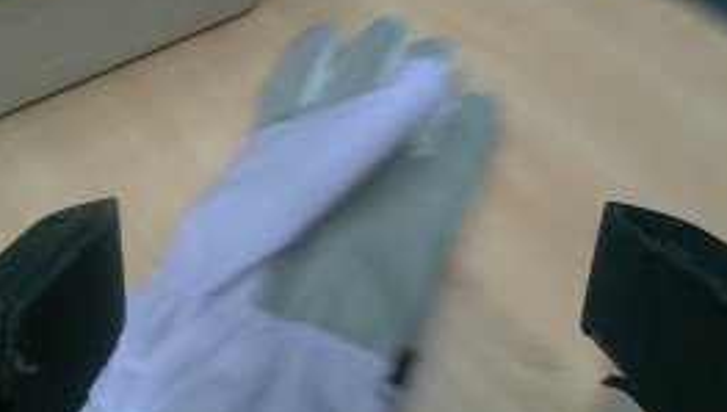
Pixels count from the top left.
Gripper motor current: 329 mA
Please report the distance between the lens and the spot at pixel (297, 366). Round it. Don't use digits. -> twenty centimetres
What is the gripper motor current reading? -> 329 mA
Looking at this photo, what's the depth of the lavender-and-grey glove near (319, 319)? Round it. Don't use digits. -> twenty-two centimetres
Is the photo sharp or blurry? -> The photo is blurry, with soft edges and little fine detail.
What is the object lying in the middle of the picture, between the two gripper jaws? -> A glove
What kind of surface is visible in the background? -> It is a light tan surface that looks like wood.
